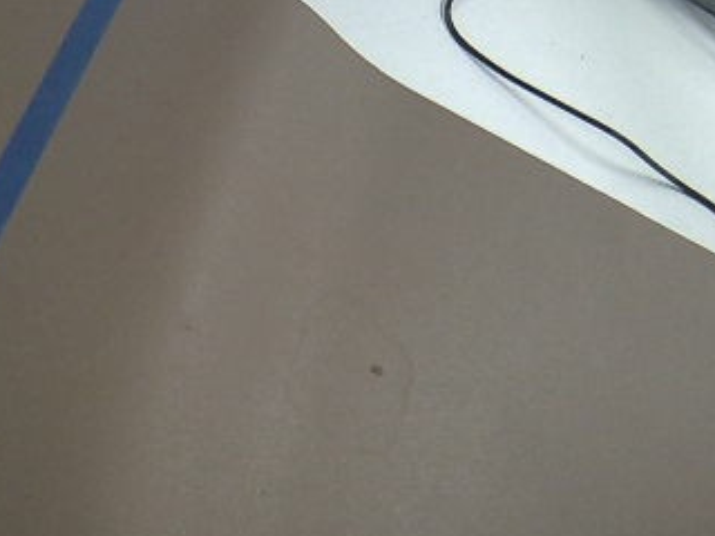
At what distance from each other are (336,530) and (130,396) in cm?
6.7

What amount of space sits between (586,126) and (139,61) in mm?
332

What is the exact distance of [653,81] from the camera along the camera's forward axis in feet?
2.14

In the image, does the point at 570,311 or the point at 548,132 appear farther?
the point at 548,132

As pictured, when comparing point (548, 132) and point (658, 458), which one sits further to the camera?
point (548, 132)

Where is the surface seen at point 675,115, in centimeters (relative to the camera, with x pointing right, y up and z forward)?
(18.3, 8.8, 64.4)

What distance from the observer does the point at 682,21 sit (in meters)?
0.70

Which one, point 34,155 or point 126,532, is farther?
point 34,155

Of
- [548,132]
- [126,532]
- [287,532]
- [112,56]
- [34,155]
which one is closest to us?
[126,532]

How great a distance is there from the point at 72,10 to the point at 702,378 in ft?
0.81

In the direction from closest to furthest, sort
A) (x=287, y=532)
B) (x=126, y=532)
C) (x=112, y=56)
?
(x=126, y=532)
(x=287, y=532)
(x=112, y=56)

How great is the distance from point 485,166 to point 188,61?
112mm

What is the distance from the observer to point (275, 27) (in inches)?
14.36

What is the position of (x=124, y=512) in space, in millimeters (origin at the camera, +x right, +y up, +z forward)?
(-58, -62, 253)

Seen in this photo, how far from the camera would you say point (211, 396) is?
28.2cm

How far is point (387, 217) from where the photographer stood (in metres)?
0.35

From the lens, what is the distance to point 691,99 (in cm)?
66.0

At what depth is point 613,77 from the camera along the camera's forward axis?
63.4cm

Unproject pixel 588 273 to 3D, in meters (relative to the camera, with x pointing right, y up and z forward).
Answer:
(0.080, -0.003, 0.379)

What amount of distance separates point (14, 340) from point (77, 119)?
78mm

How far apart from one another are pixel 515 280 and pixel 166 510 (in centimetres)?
15.4

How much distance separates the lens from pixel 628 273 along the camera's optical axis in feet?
1.27

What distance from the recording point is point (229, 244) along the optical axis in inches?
12.24
